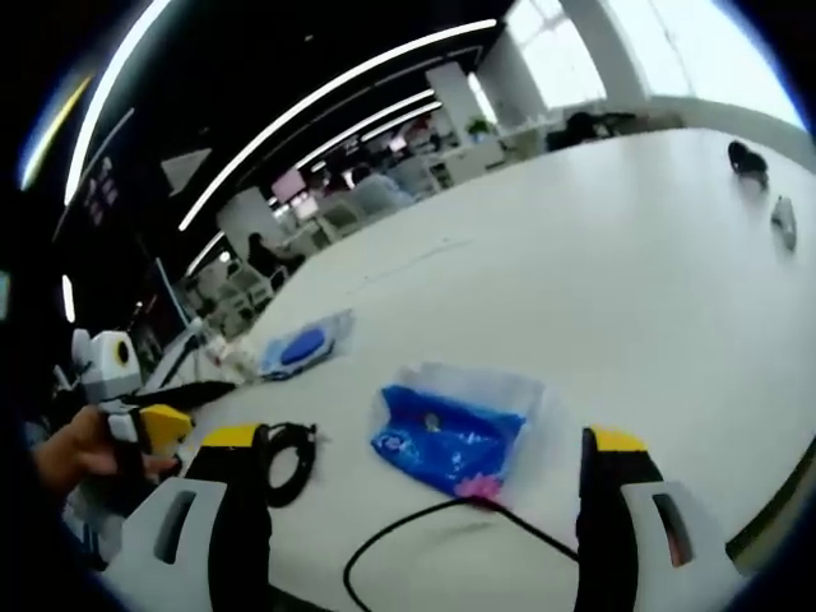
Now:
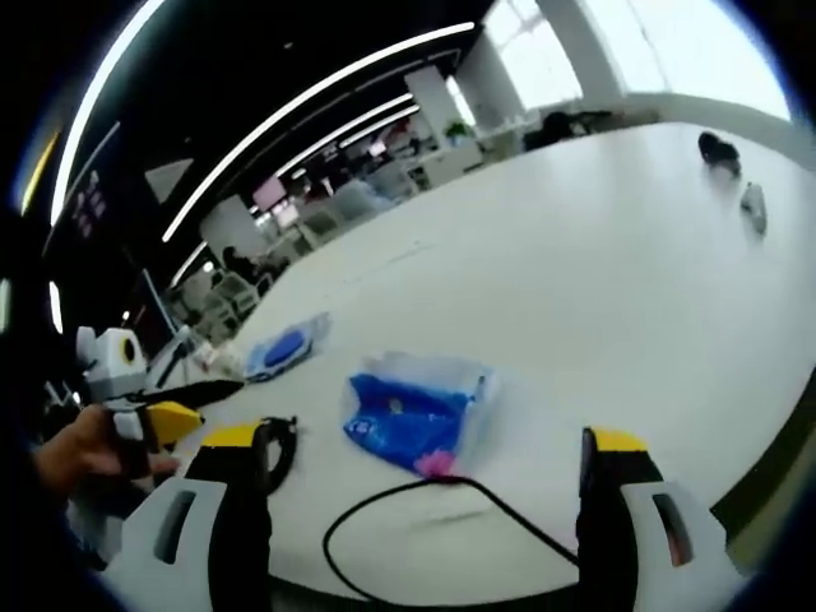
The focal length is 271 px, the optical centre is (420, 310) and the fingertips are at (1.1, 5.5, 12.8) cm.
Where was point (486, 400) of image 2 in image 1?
[537, 422]
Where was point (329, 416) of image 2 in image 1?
[354, 426]
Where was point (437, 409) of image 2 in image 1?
[481, 429]
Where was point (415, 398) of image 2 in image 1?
[455, 415]
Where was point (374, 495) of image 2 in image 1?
[405, 517]
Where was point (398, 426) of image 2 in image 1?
[434, 444]
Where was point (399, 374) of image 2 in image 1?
[438, 388]
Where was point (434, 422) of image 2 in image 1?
[476, 443]
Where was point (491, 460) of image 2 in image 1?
[533, 485]
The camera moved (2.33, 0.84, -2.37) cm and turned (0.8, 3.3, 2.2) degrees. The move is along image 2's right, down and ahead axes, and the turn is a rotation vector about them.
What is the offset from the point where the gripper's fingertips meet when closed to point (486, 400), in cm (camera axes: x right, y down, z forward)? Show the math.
Match in image 1: (537, 422)
Lens distortion: too large to triangulate
Depth by eye ≈ 20.6 cm
Right of the camera ≈ 5.3 cm
Down from the camera ≈ 7.2 cm
Offset = (right, down, depth) - fingertips = (5.3, 7.2, 20.6) - (1.1, 5.5, 12.8) = (4.2, 1.7, 7.8) cm
Is that point where the fingertips would close? no
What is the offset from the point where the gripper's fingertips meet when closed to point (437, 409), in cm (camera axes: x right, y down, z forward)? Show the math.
Match in image 1: (481, 429)
Lens distortion: too large to triangulate
Depth by eye ≈ 20.6 cm
Right of the camera ≈ 1.4 cm
Down from the camera ≈ 7.9 cm
Offset = (right, down, depth) - fingertips = (1.4, 7.9, 20.6) - (1.1, 5.5, 12.8) = (0.3, 2.4, 7.8) cm
Is that point where the fingertips would close? no
